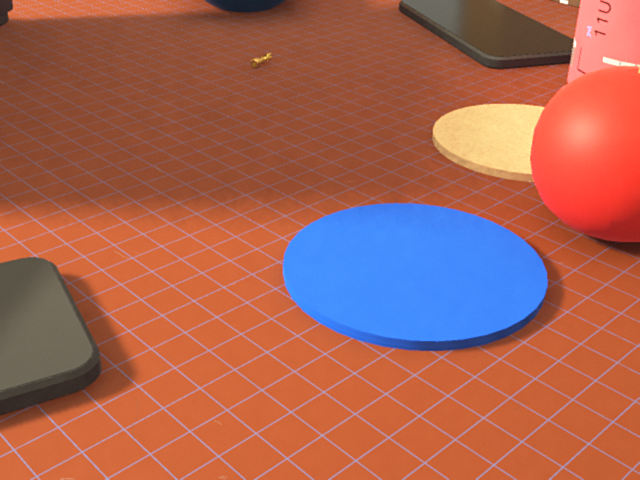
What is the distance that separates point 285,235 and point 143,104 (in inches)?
6.65

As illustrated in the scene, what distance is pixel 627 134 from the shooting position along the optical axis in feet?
0.953

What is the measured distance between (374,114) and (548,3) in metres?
0.304

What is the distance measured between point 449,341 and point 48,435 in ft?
0.409

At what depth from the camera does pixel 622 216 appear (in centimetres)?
30.1

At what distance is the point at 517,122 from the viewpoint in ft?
1.417

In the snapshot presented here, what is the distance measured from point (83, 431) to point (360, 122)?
254mm

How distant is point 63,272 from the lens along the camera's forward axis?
0.304 metres

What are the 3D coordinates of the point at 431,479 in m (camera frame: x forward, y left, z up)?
(0.217, -0.030, -0.063)

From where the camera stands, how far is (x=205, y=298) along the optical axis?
290mm

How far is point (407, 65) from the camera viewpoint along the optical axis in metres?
0.526

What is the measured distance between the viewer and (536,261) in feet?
1.012

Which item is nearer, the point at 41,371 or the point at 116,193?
the point at 41,371

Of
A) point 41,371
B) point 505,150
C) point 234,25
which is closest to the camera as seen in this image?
point 41,371

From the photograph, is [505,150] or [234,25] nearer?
[505,150]

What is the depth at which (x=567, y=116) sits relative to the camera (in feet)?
1.003

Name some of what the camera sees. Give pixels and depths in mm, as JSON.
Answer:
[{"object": "phone", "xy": [491, 32], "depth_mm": 567}]

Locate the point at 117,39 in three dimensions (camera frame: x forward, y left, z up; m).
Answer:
(0.566, 0.140, 0.138)
